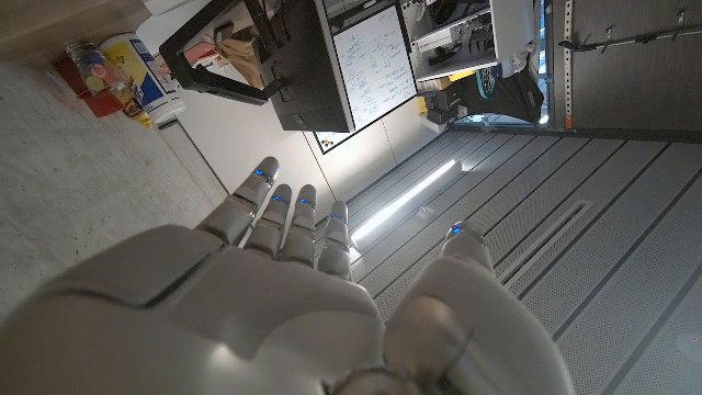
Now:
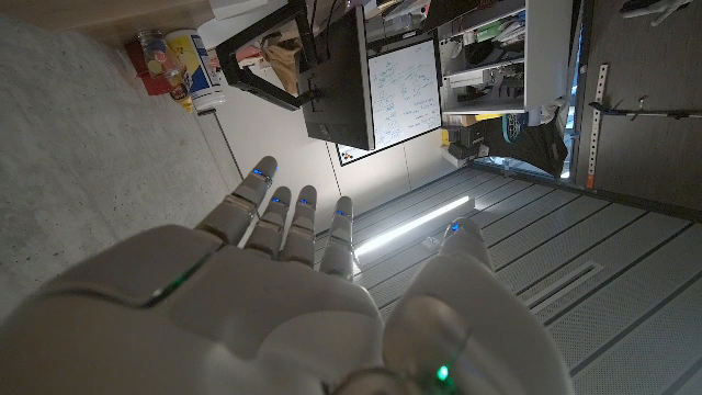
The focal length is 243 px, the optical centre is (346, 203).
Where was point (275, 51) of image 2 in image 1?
[231, 44]
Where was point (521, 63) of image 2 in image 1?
[487, 13]
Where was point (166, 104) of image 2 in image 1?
[121, 124]
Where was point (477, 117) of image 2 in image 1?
[451, 78]
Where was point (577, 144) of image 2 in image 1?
[552, 87]
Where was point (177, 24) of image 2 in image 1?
[109, 30]
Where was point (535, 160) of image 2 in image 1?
[513, 111]
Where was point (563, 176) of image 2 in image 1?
[541, 121]
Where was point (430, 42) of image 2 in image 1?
[392, 8]
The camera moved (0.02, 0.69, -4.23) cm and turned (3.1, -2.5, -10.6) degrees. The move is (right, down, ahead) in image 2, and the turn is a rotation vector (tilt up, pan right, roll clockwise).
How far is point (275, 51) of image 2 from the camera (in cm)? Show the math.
In image 1: (231, 44)
Lens distortion: small, but non-square pixels can throw off triangulation
Depth by eye ≈ 150.5 cm
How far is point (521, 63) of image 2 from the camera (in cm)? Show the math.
In image 1: (487, 13)
Lens distortion: small, but non-square pixels can throw off triangulation
Depth by eye ≈ 190.5 cm
